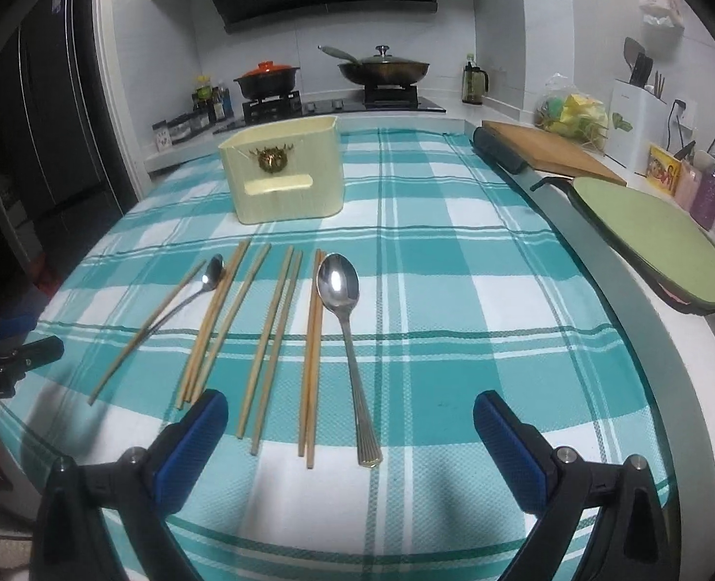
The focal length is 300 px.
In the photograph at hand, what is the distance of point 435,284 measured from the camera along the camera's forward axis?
0.958ft

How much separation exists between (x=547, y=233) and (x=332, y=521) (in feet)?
1.364

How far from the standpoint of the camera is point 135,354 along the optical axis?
243 millimetres

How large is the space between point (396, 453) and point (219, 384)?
15.1 centimetres

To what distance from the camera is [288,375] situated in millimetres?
226

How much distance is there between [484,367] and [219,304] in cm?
25.8

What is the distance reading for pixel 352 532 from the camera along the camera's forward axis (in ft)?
0.440

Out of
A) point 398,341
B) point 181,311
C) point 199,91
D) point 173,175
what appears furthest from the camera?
point 199,91

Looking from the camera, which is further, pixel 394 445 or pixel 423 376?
pixel 423 376

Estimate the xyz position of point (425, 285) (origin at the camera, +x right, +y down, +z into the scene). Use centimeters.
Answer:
(6.8, -0.5, 29.2)

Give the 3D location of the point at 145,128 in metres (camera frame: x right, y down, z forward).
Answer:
(-0.732, -0.580, 0.731)

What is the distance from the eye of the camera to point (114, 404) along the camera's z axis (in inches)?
7.77

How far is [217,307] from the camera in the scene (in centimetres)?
28.2

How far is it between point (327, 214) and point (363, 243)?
8.9 centimetres

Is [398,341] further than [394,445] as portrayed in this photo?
Yes

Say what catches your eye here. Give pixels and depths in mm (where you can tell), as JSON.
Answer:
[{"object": "green board", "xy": [656, 239]}, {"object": "teal checked tablecloth", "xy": [452, 283], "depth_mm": 291}, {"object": "small spoon", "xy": [209, 278], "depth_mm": 310}, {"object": "larger spoon", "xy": [347, 336], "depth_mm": 250}, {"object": "wooden cutting board", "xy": [544, 154], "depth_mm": 394}]

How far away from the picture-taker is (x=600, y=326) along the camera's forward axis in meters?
0.229

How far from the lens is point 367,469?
16.7cm
